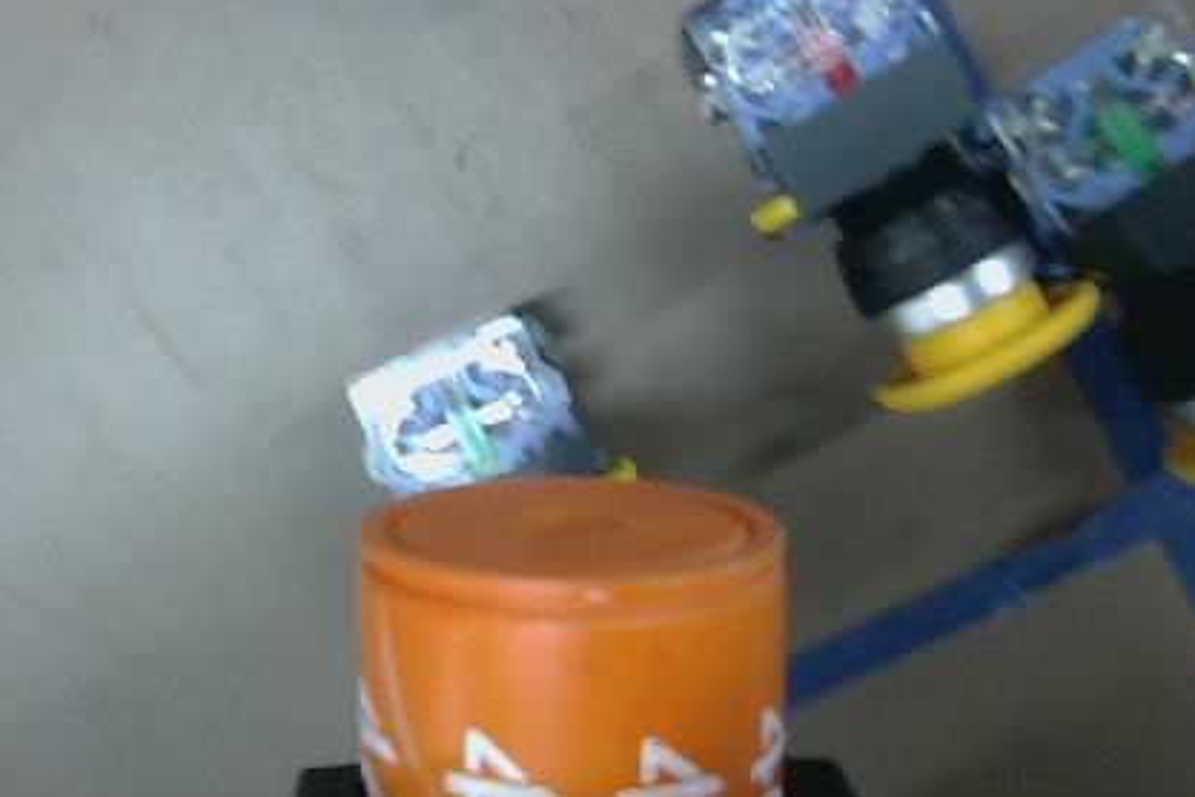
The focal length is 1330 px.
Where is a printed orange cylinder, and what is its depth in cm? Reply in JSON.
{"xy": [571, 726], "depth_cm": 12.5}
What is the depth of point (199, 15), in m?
0.248
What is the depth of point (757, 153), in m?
0.220
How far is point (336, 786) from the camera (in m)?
0.149
